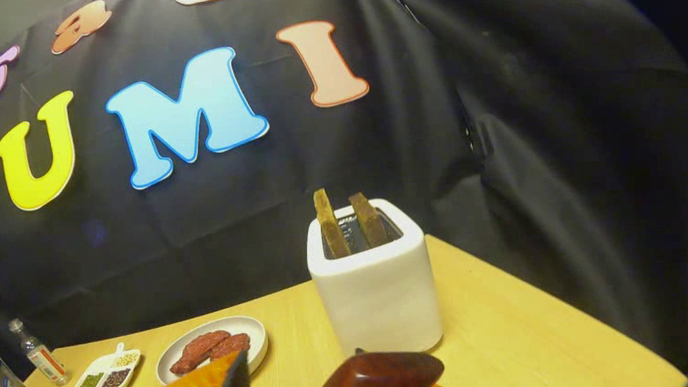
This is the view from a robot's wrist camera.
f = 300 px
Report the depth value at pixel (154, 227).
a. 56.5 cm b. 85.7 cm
a

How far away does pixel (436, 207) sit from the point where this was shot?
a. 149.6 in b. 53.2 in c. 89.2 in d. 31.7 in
d

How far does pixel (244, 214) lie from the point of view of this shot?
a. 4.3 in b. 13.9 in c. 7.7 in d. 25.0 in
d

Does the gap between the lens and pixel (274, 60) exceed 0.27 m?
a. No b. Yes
b

